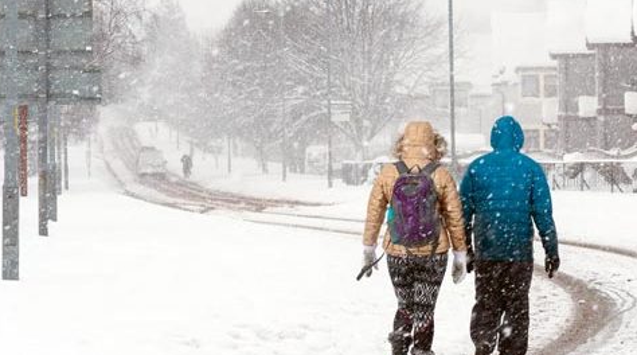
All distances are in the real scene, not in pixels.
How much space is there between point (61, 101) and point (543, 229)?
13.5 meters

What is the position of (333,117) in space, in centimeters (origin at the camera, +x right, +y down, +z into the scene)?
(56, -219, 4809)

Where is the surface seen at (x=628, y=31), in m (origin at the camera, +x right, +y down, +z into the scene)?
(14.19, -6.69, 60.92)

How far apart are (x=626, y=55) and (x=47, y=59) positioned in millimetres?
44845

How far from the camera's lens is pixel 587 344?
37.2 feet

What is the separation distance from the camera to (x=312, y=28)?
6802 cm

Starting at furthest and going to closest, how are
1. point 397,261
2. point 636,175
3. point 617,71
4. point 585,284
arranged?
1. point 617,71
2. point 636,175
3. point 585,284
4. point 397,261

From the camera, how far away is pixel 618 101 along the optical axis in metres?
61.7

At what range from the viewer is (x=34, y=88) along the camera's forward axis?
67.9ft

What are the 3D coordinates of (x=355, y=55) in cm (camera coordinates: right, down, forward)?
(181, -597, 6452)

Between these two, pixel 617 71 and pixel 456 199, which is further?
pixel 617 71

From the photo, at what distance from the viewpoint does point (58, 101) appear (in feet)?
70.6

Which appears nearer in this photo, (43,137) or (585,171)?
(43,137)

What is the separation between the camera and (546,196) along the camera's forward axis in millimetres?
9501

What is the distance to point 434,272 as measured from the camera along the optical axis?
30.5ft

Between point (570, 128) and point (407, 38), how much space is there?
10013mm

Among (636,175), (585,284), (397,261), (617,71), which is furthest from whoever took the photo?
(617,71)

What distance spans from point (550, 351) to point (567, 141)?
2325 inches

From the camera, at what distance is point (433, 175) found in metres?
9.30

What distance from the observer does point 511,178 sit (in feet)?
31.0

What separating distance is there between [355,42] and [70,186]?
15843 millimetres

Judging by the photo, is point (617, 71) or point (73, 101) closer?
point (73, 101)

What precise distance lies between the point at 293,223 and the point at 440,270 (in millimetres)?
21306
